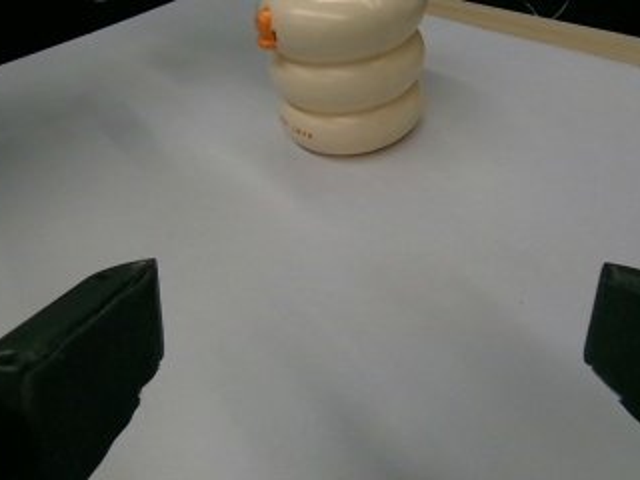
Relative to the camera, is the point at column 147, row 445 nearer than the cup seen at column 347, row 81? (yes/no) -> yes
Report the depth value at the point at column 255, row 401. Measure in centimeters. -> 19.1cm
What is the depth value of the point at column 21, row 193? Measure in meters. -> 0.324m
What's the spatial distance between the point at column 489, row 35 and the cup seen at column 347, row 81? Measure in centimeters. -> 21.1cm
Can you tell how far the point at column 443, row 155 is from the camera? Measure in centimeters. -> 28.3cm
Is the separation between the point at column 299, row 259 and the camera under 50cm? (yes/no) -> yes
